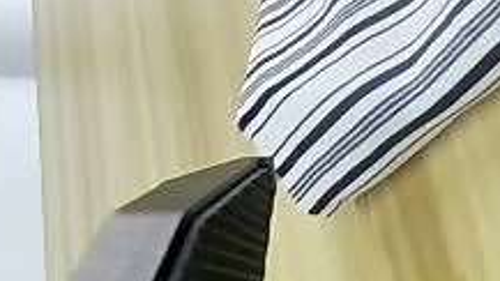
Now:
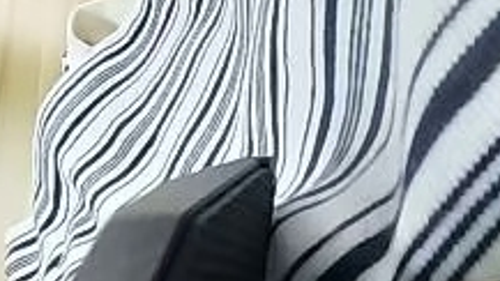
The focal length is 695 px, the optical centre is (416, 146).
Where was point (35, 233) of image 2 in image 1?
out of view
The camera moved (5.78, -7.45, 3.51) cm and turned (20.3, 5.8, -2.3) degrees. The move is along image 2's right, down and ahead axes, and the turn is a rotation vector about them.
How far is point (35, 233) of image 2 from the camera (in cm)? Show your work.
In image 1: out of view, so can't triangulate
Depth by eye ≈ 29.0 cm
